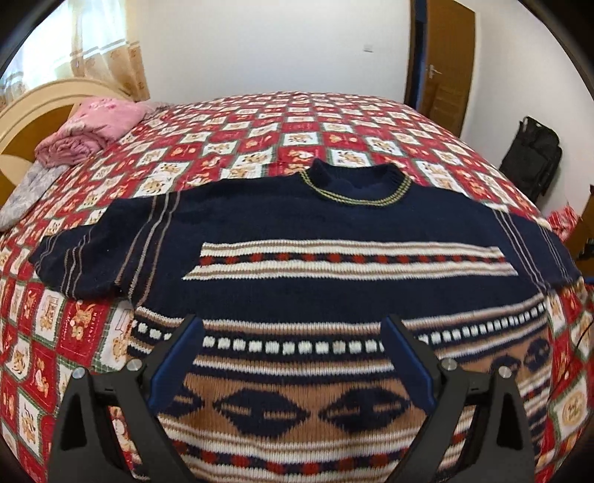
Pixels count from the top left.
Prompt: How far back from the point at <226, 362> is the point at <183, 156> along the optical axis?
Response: The gap is 11.4 inches.

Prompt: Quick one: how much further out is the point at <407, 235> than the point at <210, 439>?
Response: Just about 4.6 inches.

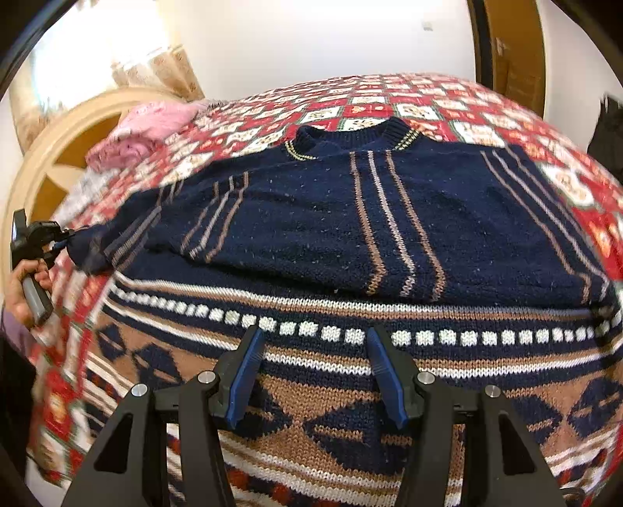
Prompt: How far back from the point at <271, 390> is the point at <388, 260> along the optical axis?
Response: The gap is 0.9 inches.

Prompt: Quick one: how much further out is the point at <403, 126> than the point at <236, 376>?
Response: Just about 5.7 inches.

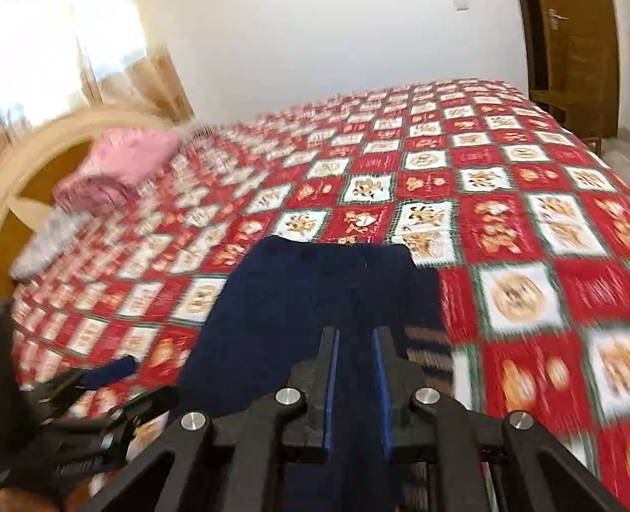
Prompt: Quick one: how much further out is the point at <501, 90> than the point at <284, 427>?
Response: Just about 27.4 inches.

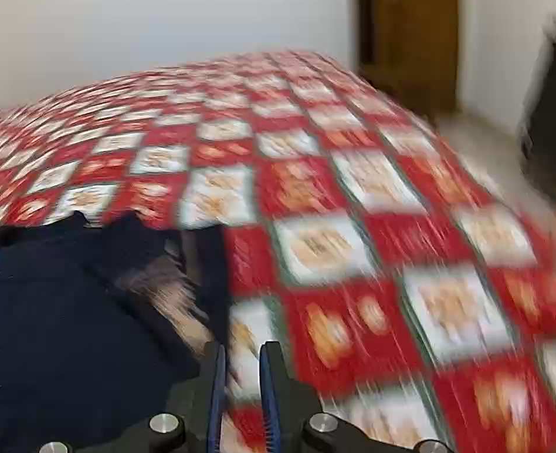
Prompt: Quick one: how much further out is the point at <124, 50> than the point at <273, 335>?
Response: Just about 61.9 inches.

